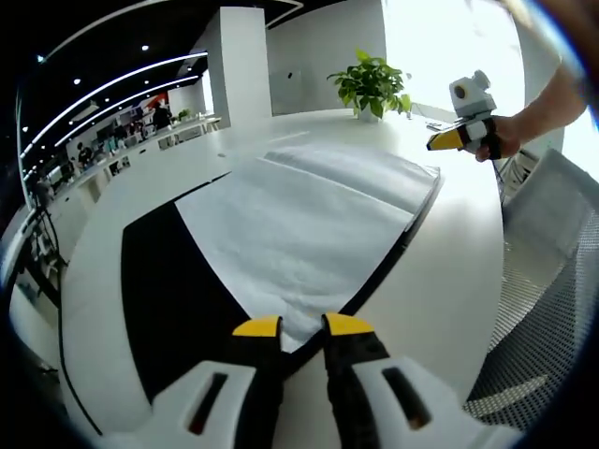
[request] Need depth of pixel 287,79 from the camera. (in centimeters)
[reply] approx. 274.3 centimeters
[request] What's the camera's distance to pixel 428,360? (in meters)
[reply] approx. 0.088 meters
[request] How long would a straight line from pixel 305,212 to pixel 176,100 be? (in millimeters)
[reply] approx. 7185 millimeters
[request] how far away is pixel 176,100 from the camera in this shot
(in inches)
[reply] approx. 177.1 inches
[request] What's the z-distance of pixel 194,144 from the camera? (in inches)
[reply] approx. 27.1 inches
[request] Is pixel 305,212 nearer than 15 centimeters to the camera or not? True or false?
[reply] false
